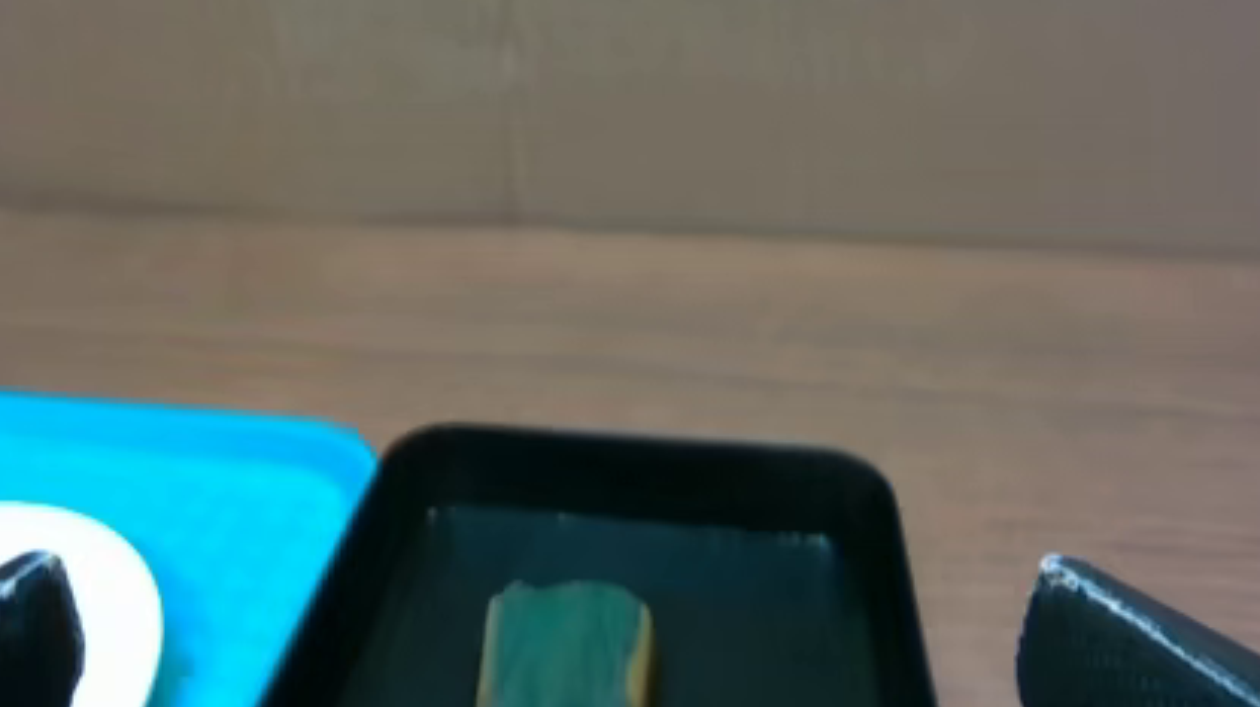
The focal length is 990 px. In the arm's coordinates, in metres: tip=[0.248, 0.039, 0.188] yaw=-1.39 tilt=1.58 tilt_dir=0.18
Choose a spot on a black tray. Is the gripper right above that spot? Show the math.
Black tray: at (745, 529)
Going straight down, the gripper lands: below the image
Gap right in the image: about 0.069 m
Gap up in the image: about 0.227 m
Image right, in the arm's axes = (cos(yaw), sin(yaw)) = (cos(-1.39), sin(-1.39)) = (0.180, -0.984)
Image up, in the arm's axes = (-sin(yaw), cos(yaw)) = (0.984, 0.180)
Move = gap right * image right + gap up * image up = 0.069 * (0.180, -0.984) + 0.227 * (0.984, 0.180) = (0.236, -0.027) m
Target = tip + move = (0.248, 0.039) + (0.236, -0.027) = (0.484, 0.012) m
Length of the move = sqrt(0.236^2 + (-0.027)^2) = 0.238 m
Lined up (within 0.02 m)? 0.238 >= 0.02, so no
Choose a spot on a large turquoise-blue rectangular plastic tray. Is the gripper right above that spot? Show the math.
Large turquoise-blue rectangular plastic tray: at (226, 490)
Going straight down, the gripper lands: below the image
Gap right in the image: about -0.145 m
Gap up in the image: about 0.268 m
Image right, in the arm's axes = (cos(yaw), sin(yaw)) = (cos(-1.39), sin(-1.39)) = (0.180, -0.984)
Image up, in the arm's axes = (-sin(yaw), cos(yaw)) = (0.984, 0.180)
Move = gap right * image right + gap up * image up = -0.145 * (0.180, -0.984) + 0.268 * (0.984, 0.180) = (0.238, 0.191) m
Target = tip + move = (0.248, 0.039) + (0.238, 0.191) = (0.486, 0.230) m
Length of the move = sqrt(0.238^2 + 0.191^2) = 0.305 m
Lined up (within 0.02 m)? 0.305 >= 0.02, so no
